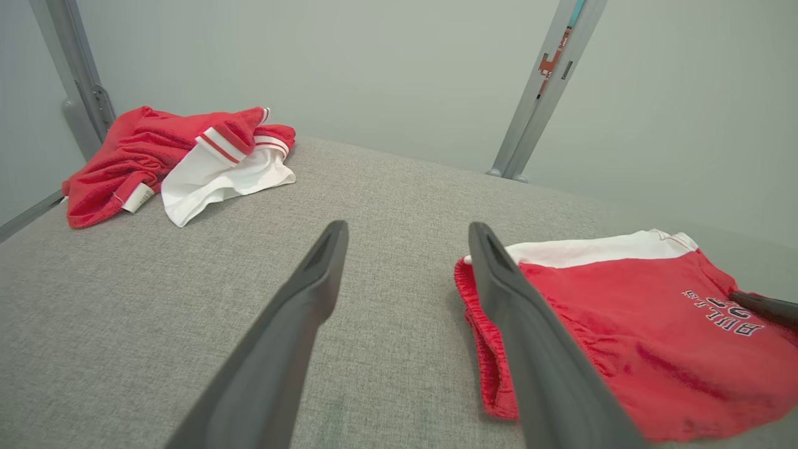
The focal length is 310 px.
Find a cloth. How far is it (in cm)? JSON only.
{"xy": [228, 169], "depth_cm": 28.0}
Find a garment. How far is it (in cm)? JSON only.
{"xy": [151, 136], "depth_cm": 28.2}
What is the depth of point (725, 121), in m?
0.607
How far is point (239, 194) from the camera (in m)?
0.283
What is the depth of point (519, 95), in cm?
62.5
